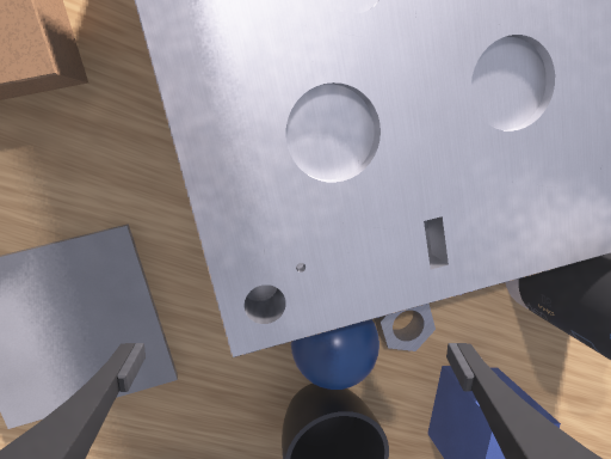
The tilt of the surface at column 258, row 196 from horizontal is 0°.
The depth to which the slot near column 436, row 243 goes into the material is 0.018 metres.
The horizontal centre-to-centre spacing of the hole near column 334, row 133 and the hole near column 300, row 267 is 0.058 metres.
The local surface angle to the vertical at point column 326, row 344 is 55°.
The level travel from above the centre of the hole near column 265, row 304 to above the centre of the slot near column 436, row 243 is 0.081 metres.
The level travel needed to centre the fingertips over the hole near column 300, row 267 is 0.016 metres.
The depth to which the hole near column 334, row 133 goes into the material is 0.008 metres.
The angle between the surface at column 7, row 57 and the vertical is 90°.
